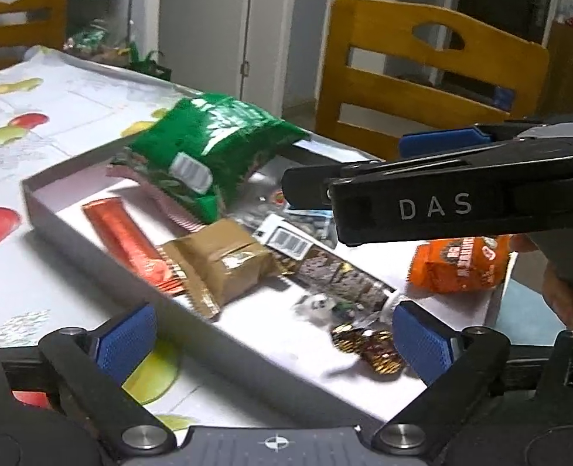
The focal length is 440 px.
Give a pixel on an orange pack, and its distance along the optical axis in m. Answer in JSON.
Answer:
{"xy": [459, 263], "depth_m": 0.265}

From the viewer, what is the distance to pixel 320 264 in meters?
0.272

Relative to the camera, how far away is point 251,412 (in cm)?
20.3

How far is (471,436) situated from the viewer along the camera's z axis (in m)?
0.056

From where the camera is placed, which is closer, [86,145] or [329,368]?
[329,368]

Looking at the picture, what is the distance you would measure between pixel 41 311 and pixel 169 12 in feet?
9.535

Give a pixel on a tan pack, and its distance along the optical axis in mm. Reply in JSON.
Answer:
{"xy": [225, 263], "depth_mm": 253}

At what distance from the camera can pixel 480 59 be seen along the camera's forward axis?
2.315 ft

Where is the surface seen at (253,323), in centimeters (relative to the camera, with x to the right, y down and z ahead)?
(-1.8, 5.2, 24.9)

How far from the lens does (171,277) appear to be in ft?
0.851

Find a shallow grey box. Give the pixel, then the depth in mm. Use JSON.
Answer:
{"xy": [56, 224], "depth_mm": 249}

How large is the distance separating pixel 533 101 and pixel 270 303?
2.239 ft

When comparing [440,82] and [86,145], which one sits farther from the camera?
[440,82]

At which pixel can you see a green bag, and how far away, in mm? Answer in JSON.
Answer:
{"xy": [208, 146], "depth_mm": 291}

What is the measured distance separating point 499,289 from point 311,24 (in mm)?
2551

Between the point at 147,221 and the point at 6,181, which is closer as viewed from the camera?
the point at 147,221

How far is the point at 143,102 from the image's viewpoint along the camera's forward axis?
49.7 centimetres

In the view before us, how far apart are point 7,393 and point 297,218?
0.260 metres

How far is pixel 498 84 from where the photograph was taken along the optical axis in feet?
2.318

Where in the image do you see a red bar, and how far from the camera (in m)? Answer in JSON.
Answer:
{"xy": [125, 240], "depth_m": 0.273}

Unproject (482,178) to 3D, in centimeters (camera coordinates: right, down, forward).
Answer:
(5.7, -1.5, 11.8)

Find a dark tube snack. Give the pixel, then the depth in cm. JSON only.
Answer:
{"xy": [337, 272], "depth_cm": 26.5}

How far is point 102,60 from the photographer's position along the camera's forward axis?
4.354ft
